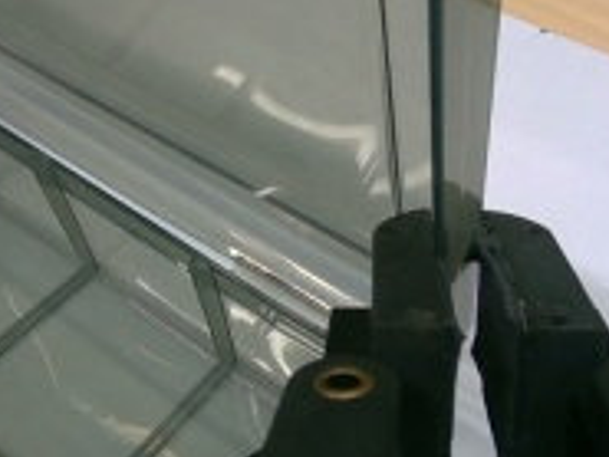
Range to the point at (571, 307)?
approx. 7.7 cm
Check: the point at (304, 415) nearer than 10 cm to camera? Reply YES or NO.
YES
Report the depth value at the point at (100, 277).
approx. 19.3 cm
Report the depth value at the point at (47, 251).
approx. 20.1 cm
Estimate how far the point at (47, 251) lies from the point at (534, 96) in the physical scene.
approx. 15.6 cm
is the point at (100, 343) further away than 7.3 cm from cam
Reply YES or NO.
YES
